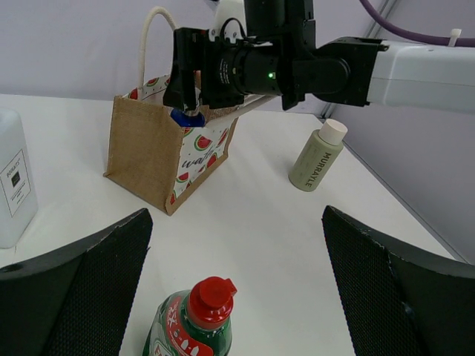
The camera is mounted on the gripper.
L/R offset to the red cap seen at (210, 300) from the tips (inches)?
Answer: 0.7 in to the left.
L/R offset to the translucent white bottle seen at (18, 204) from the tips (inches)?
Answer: 10.4 in to the left.
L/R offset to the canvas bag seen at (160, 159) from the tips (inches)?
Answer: 4.6 in to the left.
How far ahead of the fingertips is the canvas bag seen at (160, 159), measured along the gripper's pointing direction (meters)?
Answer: ~0.219 m.
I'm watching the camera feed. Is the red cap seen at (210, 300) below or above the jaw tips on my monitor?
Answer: Below.
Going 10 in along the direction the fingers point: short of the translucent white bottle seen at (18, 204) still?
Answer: No.
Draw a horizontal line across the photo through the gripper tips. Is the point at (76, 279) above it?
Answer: No.
